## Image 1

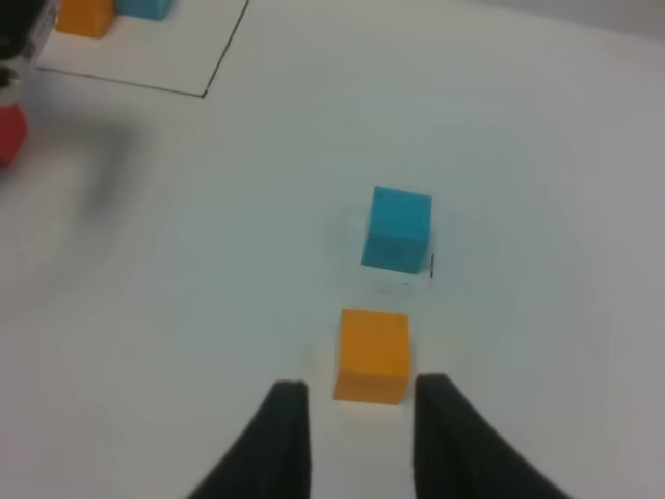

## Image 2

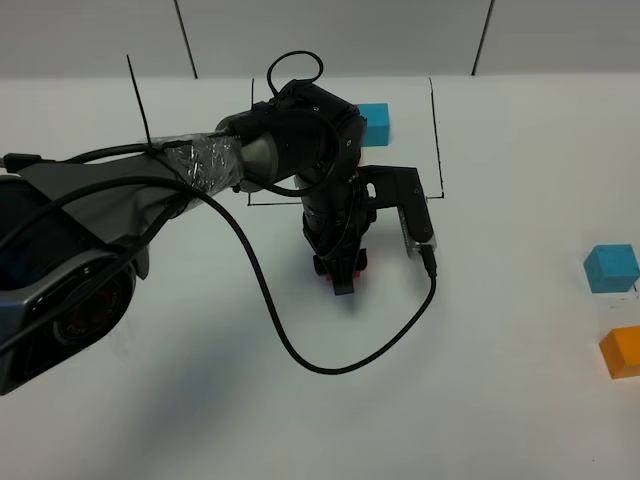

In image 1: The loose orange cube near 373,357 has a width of 0.040 m.
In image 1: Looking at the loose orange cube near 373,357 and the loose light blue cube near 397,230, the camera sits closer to the loose orange cube.
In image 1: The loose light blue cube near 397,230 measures 0.041 m across.
